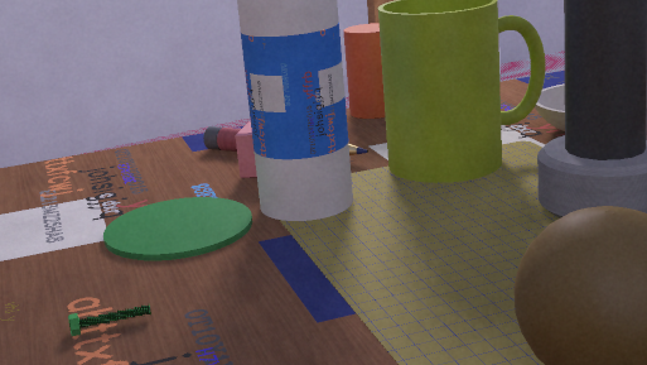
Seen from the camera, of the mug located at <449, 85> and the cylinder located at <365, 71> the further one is the cylinder.
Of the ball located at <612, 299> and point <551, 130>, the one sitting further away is point <551, 130>.
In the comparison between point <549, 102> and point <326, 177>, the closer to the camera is point <326, 177>.
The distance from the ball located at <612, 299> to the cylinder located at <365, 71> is 17.8 inches.
